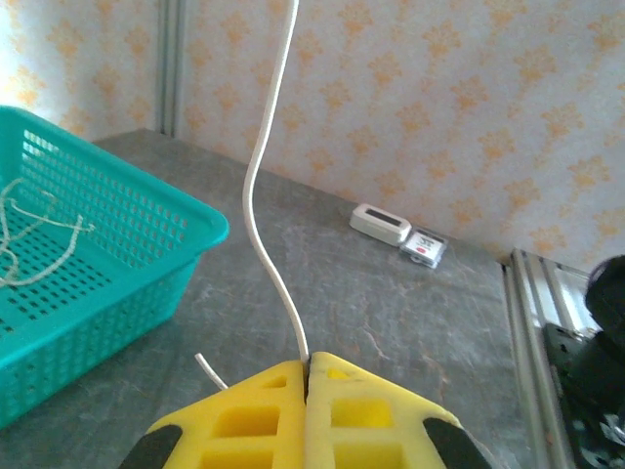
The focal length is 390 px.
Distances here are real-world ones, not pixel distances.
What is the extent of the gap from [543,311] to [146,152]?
0.671 meters

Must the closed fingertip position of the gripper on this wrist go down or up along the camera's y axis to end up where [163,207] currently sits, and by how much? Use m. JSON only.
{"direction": "up", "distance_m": 0.060}

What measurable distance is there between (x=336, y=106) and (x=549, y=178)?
0.374 metres

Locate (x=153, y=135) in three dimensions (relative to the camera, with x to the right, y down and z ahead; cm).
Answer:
(-30.0, -19.5, 74.6)

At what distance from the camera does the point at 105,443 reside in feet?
0.841

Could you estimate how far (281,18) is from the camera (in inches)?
25.96

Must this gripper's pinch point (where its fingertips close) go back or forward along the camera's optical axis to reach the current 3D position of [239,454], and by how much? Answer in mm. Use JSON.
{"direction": "back", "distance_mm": 36}

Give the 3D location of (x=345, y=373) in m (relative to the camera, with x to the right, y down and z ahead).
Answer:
(0.008, 0.029, 0.081)

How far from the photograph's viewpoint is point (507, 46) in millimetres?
566

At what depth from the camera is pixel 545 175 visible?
0.616 metres

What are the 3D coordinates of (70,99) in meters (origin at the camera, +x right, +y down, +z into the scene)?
(-0.376, -0.216, 0.603)

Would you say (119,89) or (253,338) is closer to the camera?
(253,338)

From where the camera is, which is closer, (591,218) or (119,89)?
(591,218)

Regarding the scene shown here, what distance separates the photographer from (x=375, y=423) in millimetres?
71

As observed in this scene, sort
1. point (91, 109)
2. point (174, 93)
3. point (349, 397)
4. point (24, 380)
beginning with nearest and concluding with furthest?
1. point (349, 397)
2. point (24, 380)
3. point (91, 109)
4. point (174, 93)

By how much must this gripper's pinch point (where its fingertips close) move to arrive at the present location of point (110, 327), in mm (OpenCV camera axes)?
(-142, 31, 180)

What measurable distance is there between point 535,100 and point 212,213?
1.736 feet

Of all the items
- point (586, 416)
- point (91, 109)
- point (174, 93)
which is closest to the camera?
point (586, 416)

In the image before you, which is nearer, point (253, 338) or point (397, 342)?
point (253, 338)

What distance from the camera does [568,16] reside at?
1.733 feet

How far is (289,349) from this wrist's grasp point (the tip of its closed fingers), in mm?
281

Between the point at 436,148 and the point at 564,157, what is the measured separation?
19.5 centimetres

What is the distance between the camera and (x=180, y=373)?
315 millimetres

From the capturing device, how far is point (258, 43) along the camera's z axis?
0.692 metres

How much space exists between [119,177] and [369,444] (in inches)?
15.04

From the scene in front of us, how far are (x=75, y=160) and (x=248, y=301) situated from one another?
0.768 ft

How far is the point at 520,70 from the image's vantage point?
572mm
